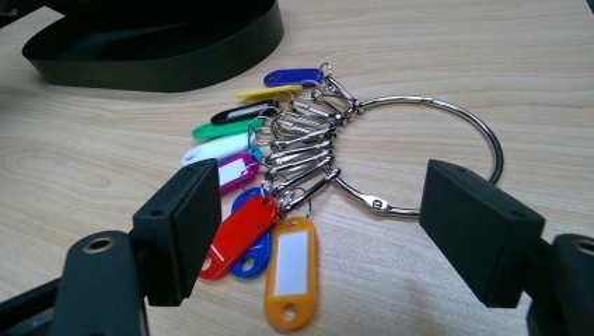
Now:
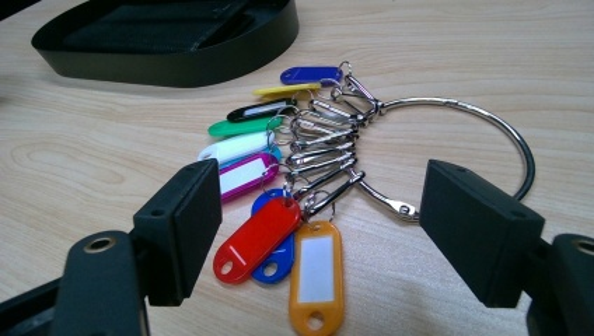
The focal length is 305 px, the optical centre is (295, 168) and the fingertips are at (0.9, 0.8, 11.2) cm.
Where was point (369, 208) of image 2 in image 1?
[345, 203]
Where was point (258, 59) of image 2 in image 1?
[242, 63]
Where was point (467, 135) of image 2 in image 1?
[441, 131]
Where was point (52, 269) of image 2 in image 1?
[39, 271]
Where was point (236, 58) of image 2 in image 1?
[220, 62]
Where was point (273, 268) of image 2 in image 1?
[250, 263]
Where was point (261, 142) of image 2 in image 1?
[242, 142]
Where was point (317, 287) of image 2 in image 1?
[291, 281]
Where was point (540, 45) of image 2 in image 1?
[513, 43]
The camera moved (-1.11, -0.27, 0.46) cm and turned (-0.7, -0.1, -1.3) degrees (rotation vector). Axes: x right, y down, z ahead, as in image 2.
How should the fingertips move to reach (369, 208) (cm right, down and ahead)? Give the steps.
Match in image 1: (345, 203)
Lens distortion: small
Without the rotation = (345, 203) rotated by (0.7, 0.1, 1.3) degrees = (345, 200)
Shift in x = 345 − 369 = -24 px
Pixels from centre = 345 − 295 = 50 px
Depth = (focal length × move right − pixels from centre × move ahead) / shift = (305 × (-1.11) − 50 × 0.46) / (-24) = (-338.55 − 23) / (-24) = -361.55 / (-24) = 15.1 cm
Right of the camera = (x − centre x) × depth / focal length = (369 − 295) × 15.1 / 305 = 3.7 cm
Down from the camera = (y − centre y) × depth / focal length = (208 − 168) × 15.1 / 305 = 2.0 cm
Offset = (right, down, depth) − fingertips = (3.7, 2.0, 15.1) − (0.9, 0.8, 11.2) = (2.8, 1.2, 3.9) cm
Between the fingers? no
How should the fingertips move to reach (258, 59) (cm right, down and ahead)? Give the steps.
Match in image 1: (242, 63)
Lens distortion: small
Without the rotation = (242, 63) rotated by (0.7, 0.1, 1.3) degrees = (245, 58)
Shift in x = 245 − 258 = -13 px
Pixels from centre = 245 − 295 = -50 px
Depth = (focal length × move right − pixels from centre × move ahead) / shift = (305 × (-1.11) − (-50) × 0.46) / (-13) = (-338.55 − (-23)) / (-13) = -315.55 / (-13) = 24.3 cm
Right of the camera = (x − centre x) × depth / focal length = (258 − 295) × 24.3 / 305 = -2.9 cm
Down from the camera = (y − centre y) × depth / focal length = (59 − 168) × 24.3 / 305 = -8.7 cm
Offset = (right, down, depth) − fingertips = (-2.9, -8.7, 24.3) − (0.9, 0.8, 11.2) = (-3.8, -9.5, 13.1) cm
Between the fingers? no
